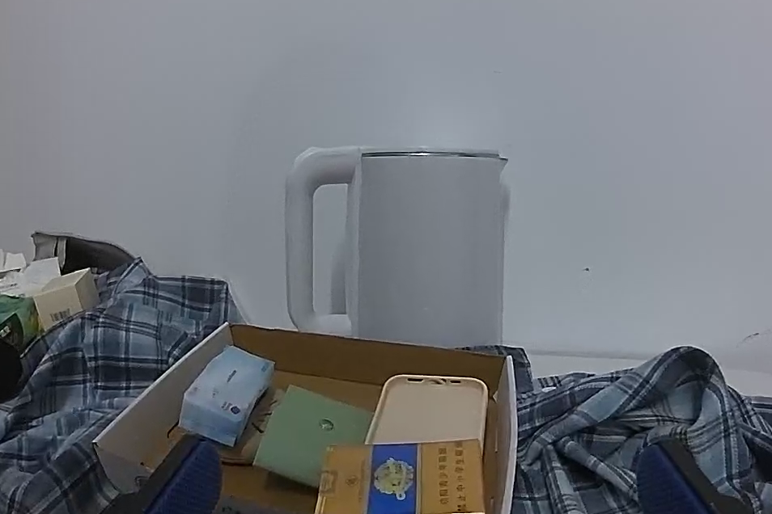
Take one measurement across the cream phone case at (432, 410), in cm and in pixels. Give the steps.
True span ≈ 7.4 cm
Edge pixels: (375, 409), (486, 412)
Span in the image = √((486 − 375)² + (412 − 409)²) = 111 px
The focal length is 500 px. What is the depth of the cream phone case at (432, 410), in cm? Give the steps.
Depth = focal length × true span / span in the image = 500 × 7.4 / 111 = 33.3 cm
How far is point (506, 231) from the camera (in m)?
0.508
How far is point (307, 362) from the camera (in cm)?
39.8
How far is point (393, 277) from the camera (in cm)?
40.8
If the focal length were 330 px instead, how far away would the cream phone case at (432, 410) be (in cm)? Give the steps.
Depth = focal length × true span / span in the image = 330 × 7.4 / 111 = 22.0 cm
